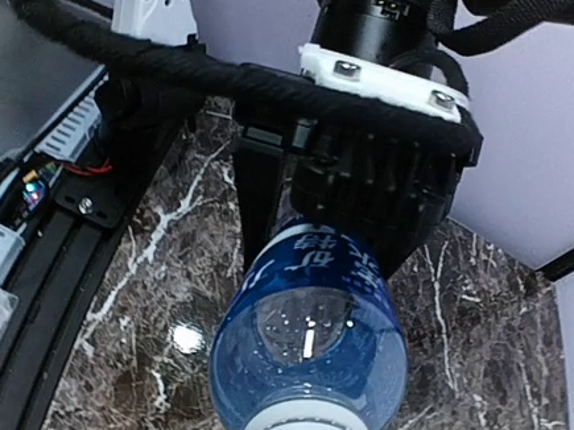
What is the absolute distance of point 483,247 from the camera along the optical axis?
0.68 meters

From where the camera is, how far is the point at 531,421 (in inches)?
20.97

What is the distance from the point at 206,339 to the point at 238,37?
0.39 meters

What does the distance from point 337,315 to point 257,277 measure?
29mm

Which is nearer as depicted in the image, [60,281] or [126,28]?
[126,28]

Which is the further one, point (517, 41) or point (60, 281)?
point (517, 41)

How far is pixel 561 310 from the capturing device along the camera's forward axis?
2.410 ft

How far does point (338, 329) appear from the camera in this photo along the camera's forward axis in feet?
0.35

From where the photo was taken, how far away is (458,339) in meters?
0.55

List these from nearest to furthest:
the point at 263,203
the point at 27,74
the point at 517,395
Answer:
the point at 263,203, the point at 27,74, the point at 517,395

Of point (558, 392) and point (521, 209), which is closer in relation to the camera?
point (558, 392)

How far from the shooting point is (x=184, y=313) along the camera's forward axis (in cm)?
39.8

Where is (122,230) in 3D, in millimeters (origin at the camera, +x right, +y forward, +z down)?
(-158, 413, 14)

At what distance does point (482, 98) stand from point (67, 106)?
0.51 m

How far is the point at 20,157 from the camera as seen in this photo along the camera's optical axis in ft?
1.27

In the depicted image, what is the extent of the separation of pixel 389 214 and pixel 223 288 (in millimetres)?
356

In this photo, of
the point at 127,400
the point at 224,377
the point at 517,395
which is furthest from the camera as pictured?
the point at 517,395

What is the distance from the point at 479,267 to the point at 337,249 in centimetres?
59.6

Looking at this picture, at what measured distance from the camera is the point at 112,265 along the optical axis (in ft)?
1.28

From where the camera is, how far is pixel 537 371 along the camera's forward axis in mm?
596

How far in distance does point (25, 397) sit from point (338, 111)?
1.110ft

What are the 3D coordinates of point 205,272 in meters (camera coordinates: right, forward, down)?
(-0.079, 0.430, 0.055)

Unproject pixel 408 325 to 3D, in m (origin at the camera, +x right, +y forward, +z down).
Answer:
(0.146, 0.520, 0.132)
